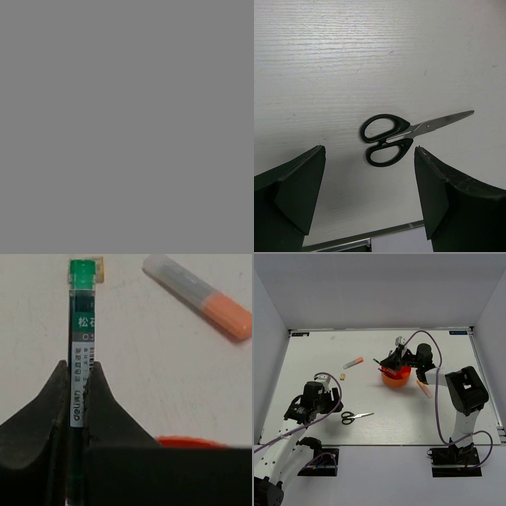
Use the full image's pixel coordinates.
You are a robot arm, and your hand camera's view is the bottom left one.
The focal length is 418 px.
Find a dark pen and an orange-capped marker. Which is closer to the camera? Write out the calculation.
Dark pen: pixel (79, 321), depth ≈ 14.2 cm
Orange-capped marker: pixel (199, 293), depth ≈ 35.5 cm
Depths: 14.2 < 35.5
Answer: dark pen
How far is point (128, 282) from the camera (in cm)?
38.6
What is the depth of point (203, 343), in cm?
33.9
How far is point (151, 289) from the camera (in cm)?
37.9
